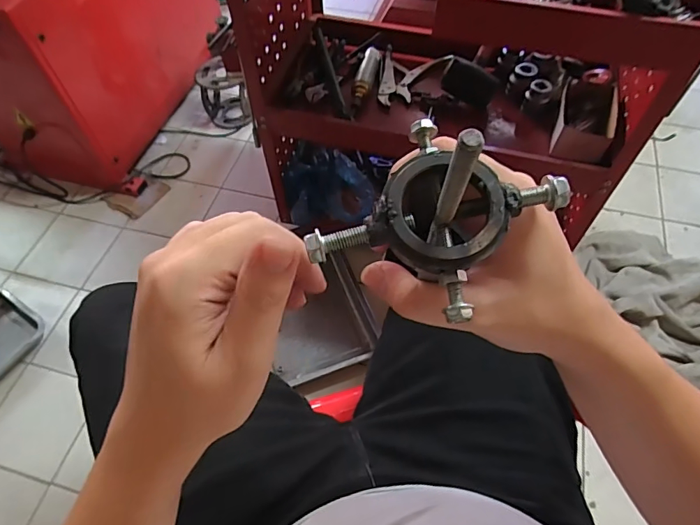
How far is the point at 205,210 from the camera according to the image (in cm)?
122.2

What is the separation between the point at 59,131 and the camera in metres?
1.098

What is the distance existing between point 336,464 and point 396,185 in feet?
1.011

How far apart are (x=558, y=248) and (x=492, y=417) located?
247 mm

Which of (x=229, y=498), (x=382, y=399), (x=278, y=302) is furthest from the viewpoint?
(x=382, y=399)

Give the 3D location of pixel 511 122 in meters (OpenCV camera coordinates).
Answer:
(0.320, -0.277, 0.902)

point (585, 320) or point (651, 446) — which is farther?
point (651, 446)

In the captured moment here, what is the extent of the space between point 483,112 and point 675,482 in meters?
0.760

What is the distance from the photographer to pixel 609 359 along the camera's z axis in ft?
0.725

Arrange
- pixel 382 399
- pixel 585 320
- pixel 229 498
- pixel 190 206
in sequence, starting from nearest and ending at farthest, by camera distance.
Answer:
pixel 585 320, pixel 229 498, pixel 382 399, pixel 190 206

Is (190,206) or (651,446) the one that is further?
(190,206)

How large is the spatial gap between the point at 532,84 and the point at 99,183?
3.534 ft

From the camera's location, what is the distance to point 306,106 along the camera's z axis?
90.2 centimetres

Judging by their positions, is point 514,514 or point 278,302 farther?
point 514,514

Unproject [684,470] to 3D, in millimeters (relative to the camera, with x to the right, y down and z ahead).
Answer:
(181, 112, 247)

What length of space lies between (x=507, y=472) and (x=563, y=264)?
25.7 centimetres

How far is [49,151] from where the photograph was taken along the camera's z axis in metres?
1.127

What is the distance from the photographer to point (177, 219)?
1196 mm

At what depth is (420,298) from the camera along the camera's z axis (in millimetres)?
197

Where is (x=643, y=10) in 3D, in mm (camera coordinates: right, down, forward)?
(300, -259, 469)

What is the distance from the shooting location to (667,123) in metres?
1.282

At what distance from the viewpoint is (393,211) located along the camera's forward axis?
0.583ft

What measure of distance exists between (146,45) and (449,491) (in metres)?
1.313
